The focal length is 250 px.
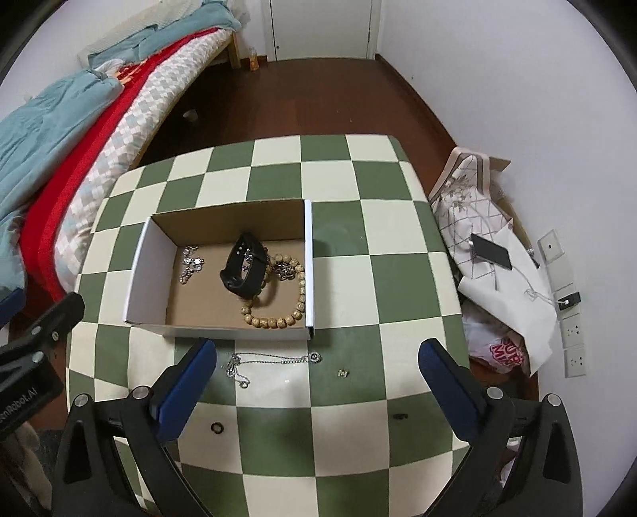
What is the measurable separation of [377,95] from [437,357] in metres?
1.62

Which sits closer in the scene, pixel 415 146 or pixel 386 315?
pixel 386 315

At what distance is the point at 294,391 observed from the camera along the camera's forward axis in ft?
0.72

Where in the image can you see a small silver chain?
(192, 265)

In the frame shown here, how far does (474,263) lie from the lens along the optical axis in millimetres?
554

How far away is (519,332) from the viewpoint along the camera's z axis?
1.306 feet

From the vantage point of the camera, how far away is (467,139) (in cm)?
81.3

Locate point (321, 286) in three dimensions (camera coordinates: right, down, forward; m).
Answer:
(0.005, 0.017, 0.262)

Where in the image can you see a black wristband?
[244,265]

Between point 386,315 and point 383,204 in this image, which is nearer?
point 386,315

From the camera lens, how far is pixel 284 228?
0.26 metres

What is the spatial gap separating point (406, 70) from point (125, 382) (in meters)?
1.93

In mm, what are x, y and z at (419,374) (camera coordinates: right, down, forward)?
(107, 108, 223)

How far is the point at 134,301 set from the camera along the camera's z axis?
0.19m

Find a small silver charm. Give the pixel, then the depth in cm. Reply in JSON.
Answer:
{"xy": [342, 373], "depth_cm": 22.5}

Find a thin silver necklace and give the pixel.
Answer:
(271,359)

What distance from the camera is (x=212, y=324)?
24.3 cm

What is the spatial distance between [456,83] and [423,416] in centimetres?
127.0

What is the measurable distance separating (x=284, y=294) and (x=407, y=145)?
107.6 cm

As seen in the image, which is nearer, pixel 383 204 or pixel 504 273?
pixel 383 204

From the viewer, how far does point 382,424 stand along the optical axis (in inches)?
8.00

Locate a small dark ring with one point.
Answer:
(217, 428)

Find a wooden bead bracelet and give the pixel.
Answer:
(279,304)
